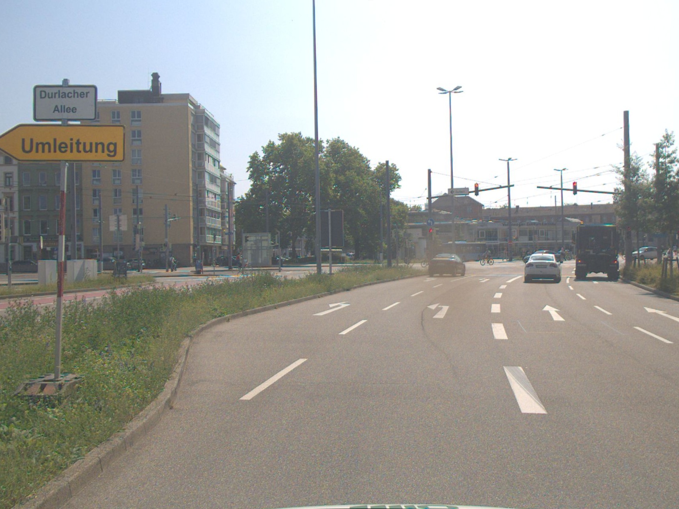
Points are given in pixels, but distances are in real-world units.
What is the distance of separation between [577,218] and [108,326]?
33186mm

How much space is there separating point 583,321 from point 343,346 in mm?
7063

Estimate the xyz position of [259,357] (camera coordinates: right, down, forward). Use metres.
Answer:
(-1.19, 1.46, 10.26)

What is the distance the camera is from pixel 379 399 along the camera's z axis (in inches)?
287

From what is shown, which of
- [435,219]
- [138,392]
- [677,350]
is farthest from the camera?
[435,219]

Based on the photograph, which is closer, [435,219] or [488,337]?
[488,337]

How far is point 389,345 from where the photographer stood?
1152 cm

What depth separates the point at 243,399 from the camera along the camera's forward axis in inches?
284

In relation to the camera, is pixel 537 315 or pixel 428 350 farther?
pixel 537 315

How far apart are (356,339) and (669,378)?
538cm

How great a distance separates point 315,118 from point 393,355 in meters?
19.9

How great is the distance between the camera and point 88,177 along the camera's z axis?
674cm

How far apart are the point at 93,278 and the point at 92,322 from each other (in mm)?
24492

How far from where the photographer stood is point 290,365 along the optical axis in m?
9.45

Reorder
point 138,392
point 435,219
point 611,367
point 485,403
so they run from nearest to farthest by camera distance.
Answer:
point 138,392
point 485,403
point 611,367
point 435,219

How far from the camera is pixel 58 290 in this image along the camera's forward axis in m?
29.8

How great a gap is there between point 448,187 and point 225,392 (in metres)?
43.0

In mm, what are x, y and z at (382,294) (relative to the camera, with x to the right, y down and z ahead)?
(1611, 1405, 25400)

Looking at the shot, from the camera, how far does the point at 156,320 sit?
38.7ft

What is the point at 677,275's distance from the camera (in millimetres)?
27803

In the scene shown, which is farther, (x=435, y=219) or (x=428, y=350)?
(x=435, y=219)

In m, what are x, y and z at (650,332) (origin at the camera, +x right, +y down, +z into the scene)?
(6.20, 1.49, 13.44)

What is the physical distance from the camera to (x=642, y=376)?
861 cm
